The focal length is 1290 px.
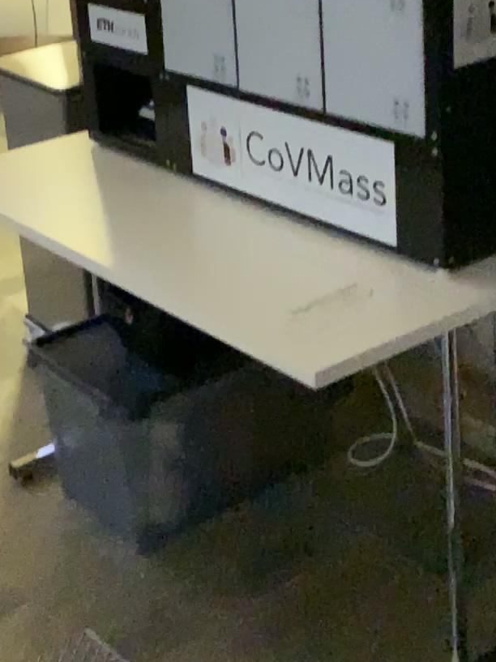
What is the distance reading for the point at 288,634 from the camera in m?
2.37

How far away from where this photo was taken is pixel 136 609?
2.44 m

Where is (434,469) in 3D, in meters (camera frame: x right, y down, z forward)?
(0.39, 0.29, 2.81)

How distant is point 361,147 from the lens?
2.03 meters

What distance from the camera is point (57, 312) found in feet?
9.81

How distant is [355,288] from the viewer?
1.94 metres

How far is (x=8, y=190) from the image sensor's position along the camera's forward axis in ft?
7.94

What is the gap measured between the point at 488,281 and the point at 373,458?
3.26 ft

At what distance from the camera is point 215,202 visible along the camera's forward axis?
231 centimetres

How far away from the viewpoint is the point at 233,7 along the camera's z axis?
2189mm

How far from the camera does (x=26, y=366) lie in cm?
279

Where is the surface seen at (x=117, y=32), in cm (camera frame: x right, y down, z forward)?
(-26, -59, 251)

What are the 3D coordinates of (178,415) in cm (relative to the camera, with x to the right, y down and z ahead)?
(-14, 16, 258)
